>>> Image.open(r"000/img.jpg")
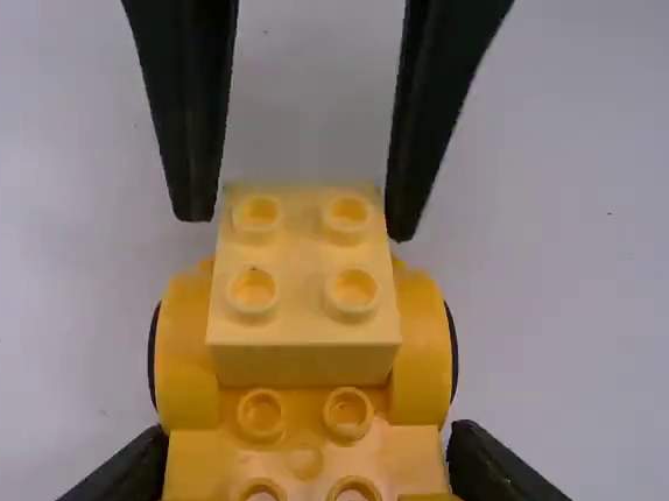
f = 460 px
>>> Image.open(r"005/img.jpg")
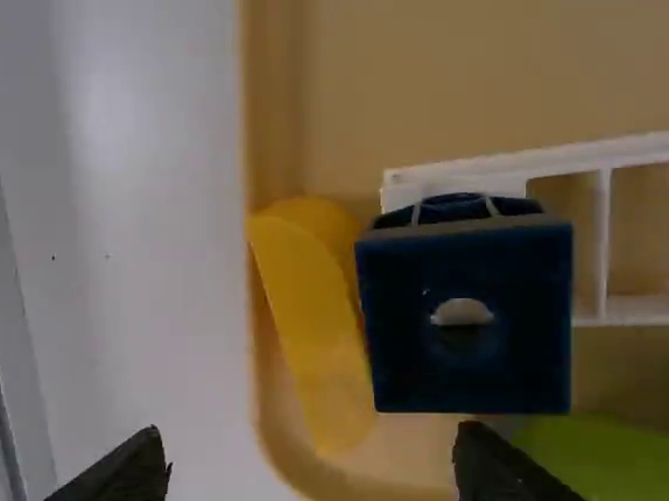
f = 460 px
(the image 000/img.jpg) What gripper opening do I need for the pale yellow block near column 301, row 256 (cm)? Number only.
3.2
